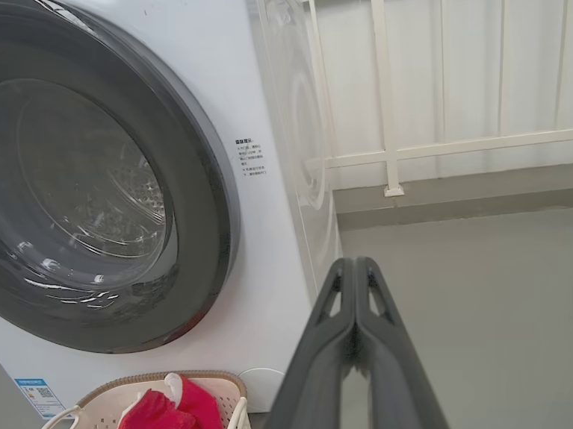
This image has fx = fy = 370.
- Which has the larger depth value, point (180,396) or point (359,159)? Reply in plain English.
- Point (359,159), it's more distant.
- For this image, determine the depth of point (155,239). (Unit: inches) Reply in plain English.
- Close to 23.0 inches.
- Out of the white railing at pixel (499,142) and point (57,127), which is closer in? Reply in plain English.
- Point (57,127) is nearer the lens.
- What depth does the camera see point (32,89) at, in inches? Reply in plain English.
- It's 20.5 inches away.
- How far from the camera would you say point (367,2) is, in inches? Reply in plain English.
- 49.2 inches, roughly.
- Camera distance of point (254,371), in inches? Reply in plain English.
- Close to 23.7 inches.
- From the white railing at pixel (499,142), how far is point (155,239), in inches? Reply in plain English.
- About 47.2 inches apart.
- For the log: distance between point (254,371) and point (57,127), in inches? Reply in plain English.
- Roughly 18.0 inches.
